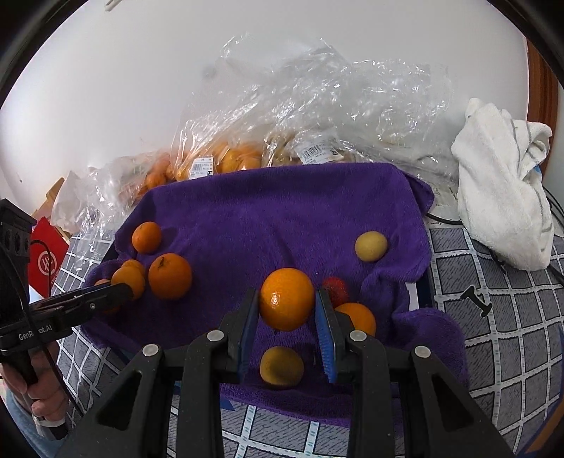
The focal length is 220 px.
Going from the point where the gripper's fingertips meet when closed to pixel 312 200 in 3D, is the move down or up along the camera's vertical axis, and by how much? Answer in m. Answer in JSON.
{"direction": "up", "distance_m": 0.077}

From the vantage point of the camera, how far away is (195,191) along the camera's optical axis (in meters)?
0.256

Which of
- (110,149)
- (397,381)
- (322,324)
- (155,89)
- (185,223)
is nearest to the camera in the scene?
(397,381)

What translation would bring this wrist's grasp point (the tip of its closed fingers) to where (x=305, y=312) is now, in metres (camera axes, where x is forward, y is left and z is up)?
(-0.018, -0.009, -0.002)

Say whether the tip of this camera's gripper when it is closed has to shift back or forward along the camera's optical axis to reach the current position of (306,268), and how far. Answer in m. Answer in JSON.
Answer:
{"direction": "forward", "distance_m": 0.042}

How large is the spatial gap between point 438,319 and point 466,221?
0.120 metres

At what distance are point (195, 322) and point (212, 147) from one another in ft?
0.891

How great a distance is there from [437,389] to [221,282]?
17.2 cm

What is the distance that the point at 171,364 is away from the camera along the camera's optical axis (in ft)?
0.209

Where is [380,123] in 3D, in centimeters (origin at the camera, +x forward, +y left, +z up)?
(24.1, -12.5, 15.6)

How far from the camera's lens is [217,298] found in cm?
16.9

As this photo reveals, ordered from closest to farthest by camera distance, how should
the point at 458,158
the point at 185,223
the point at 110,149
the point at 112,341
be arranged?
the point at 112,341, the point at 458,158, the point at 185,223, the point at 110,149

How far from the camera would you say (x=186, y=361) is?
6.2 centimetres

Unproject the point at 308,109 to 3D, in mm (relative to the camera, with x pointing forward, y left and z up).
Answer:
(255, -30, 176)

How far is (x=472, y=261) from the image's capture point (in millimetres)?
134

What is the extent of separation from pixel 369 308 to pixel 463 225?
0.135m

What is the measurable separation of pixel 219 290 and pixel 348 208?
5.50 inches

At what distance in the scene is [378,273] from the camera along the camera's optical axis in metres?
0.137

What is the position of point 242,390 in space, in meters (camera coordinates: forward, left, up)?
(0.092, 0.023, -0.078)

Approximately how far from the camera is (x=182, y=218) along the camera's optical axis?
258mm

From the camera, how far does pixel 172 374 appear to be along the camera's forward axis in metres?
0.062

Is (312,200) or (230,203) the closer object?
(312,200)

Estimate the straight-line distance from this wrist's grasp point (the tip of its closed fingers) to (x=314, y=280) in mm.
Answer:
39

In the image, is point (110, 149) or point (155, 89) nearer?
point (155, 89)

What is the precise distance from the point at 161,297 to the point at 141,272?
0.053 metres

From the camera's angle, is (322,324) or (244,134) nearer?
(322,324)

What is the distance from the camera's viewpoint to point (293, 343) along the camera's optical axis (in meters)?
0.134
